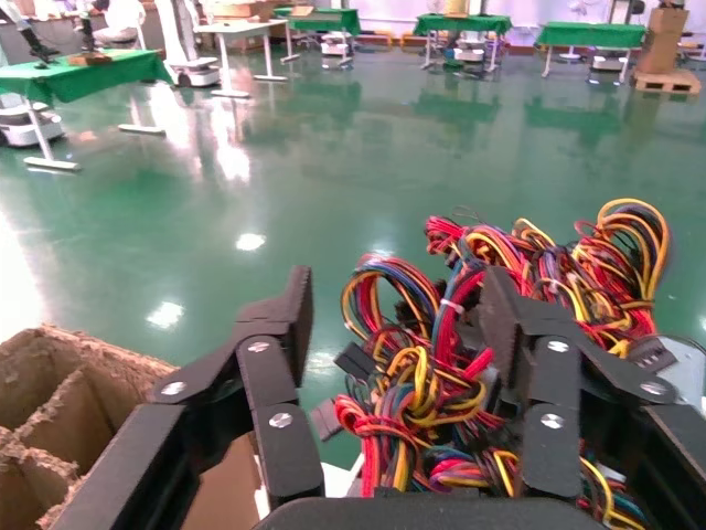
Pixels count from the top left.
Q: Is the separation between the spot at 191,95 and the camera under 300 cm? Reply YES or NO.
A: NO.
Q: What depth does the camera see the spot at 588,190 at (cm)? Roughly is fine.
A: 328 cm.
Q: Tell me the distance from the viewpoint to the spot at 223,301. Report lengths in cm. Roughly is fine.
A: 222 cm.
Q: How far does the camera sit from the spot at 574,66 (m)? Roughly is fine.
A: 6.68 m.
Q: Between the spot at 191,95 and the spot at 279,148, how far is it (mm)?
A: 2348 mm.
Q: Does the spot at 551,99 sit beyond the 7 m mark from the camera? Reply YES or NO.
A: NO.
